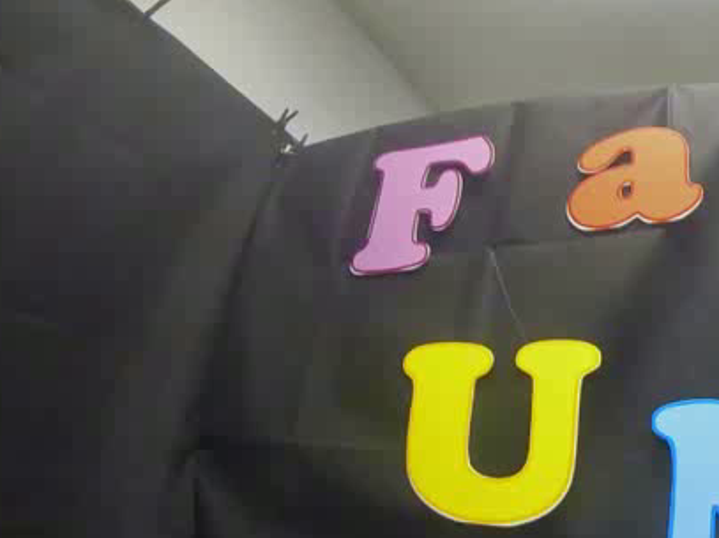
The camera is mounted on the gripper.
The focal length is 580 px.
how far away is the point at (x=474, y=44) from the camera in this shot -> 208 centimetres.
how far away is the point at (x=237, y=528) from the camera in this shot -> 93 centimetres.
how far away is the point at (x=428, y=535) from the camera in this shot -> 74 centimetres.
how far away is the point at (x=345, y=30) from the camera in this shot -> 206 centimetres.
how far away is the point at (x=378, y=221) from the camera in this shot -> 109 centimetres.
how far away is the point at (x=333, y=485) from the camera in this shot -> 86 centimetres.
